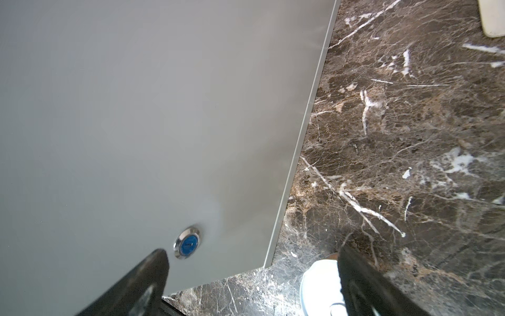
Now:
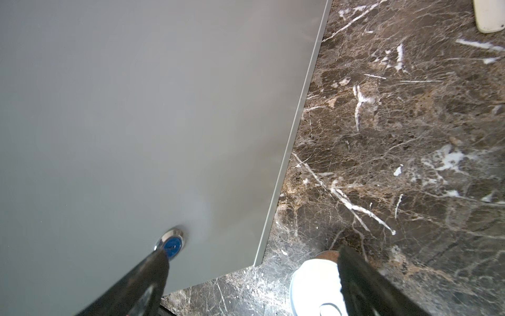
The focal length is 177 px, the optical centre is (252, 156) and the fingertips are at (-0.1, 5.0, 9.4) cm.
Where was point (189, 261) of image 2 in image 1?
[204, 259]
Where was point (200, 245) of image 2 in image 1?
[213, 244]
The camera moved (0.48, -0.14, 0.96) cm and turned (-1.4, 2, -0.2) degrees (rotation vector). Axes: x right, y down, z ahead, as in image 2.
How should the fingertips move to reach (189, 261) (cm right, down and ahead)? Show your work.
In image 1: (204, 259)
Lens distortion: small
With the camera's turn undone = (204, 259) rotated by (1.4, -2, 0.2) degrees = (198, 254)
Parallax in x = 198 − 189 = 9 px, too small to triangulate
Estimated depth ≈ 16.9 cm
Right of the camera ≈ -6.0 cm
Down from the camera ≈ 9.3 cm
Offset = (right, down, depth) − fingertips = (-6.0, 9.3, 16.9) − (-0.1, 5.0, 9.4) = (-5.9, 4.3, 7.5) cm
Between the fingers? no
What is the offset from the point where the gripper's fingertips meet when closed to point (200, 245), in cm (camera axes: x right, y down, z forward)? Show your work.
In image 1: (213, 244)
Lens distortion: small
With the camera's turn undone = (213, 244) rotated by (1.4, -2, 0.2) degrees = (207, 239)
Parallax in x = 207 − 200 = 7 px, too small to triangulate
Estimated depth ≈ 17.7 cm
Right of the camera ≈ -5.2 cm
Down from the camera ≈ 8.3 cm
Offset = (right, down, depth) − fingertips = (-5.2, 8.3, 17.7) − (-0.1, 5.0, 9.4) = (-5.1, 3.3, 8.3) cm
Between the fingers? no
